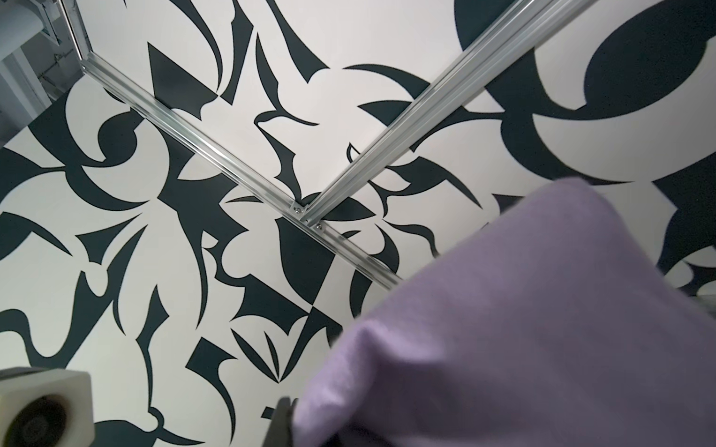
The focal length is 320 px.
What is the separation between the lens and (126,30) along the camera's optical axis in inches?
18.93

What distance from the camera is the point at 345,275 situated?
75.3 centimetres

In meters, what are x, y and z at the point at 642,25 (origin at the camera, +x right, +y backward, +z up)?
(0.219, -0.299, 0.146)

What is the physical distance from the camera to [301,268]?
70.2 cm

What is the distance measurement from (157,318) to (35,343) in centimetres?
18.3

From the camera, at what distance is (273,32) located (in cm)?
39.6

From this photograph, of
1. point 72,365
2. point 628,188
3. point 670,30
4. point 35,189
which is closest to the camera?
point 670,30

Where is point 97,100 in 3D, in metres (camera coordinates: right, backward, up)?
(-0.533, -0.570, 0.237)

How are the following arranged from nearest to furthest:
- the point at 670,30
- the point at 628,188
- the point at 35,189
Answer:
the point at 670,30
the point at 628,188
the point at 35,189

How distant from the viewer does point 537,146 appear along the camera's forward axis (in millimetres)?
410

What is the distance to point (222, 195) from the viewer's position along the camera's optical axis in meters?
0.65

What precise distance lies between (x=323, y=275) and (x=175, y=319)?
0.32 metres

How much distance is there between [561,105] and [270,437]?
0.40m

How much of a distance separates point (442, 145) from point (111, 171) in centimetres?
60.2

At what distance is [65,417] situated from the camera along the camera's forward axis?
96mm

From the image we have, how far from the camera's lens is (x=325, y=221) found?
2.380ft

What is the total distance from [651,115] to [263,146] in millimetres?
514

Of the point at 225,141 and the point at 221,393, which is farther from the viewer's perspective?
the point at 225,141

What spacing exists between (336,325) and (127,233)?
0.47m

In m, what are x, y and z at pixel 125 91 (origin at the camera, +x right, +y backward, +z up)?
(-0.477, -0.581, 0.256)

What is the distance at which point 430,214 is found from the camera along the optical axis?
574 mm

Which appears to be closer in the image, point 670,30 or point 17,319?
point 670,30

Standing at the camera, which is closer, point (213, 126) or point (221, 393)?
point (221, 393)
